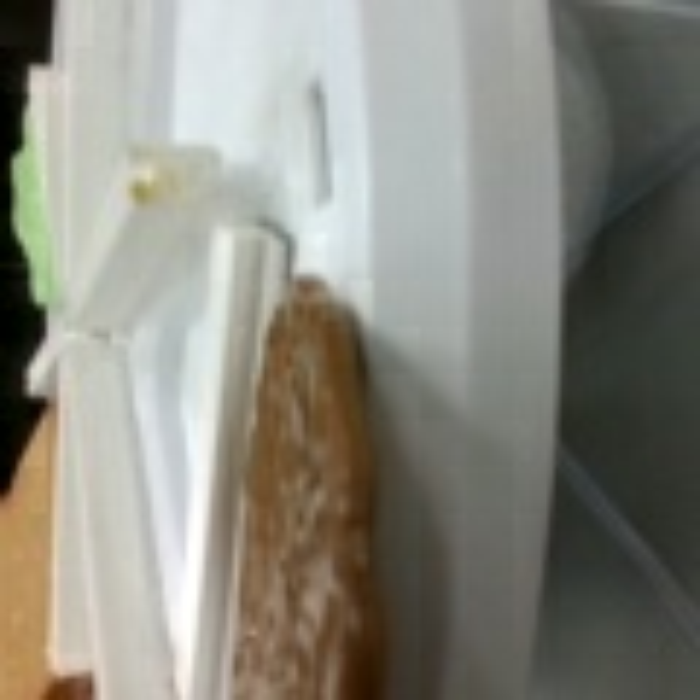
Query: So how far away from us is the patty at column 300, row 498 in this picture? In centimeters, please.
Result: Approximately 8.9 cm
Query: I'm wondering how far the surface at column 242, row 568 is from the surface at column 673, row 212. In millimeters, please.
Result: Approximately 107 mm
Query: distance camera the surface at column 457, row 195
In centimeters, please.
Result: Approximately 7.7 cm
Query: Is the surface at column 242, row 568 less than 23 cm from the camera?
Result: Yes
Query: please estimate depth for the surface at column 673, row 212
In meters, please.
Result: Approximately 0.172 m
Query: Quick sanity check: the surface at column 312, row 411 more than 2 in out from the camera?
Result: Yes
